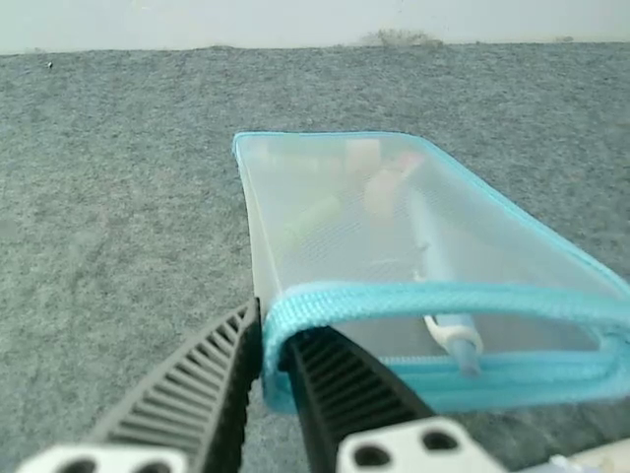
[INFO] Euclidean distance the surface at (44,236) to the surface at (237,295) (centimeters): 13
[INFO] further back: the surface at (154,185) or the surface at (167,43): surface at (167,43)
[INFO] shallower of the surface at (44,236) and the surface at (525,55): surface at (44,236)
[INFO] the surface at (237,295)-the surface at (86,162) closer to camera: surface at (237,295)
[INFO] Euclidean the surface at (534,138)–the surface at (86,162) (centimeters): 31
